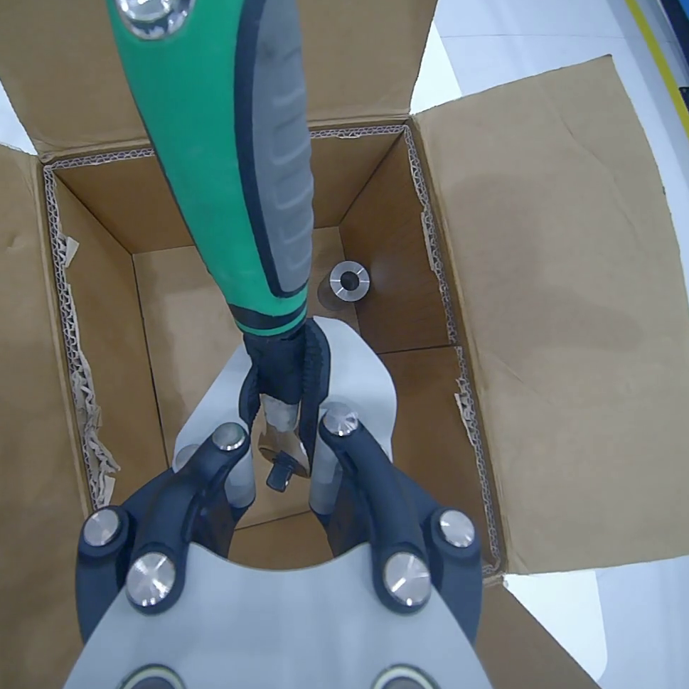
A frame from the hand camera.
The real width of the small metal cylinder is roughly 3.6 cm.
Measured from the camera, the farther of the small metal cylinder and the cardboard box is the small metal cylinder.
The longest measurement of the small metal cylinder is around 5.8 cm.
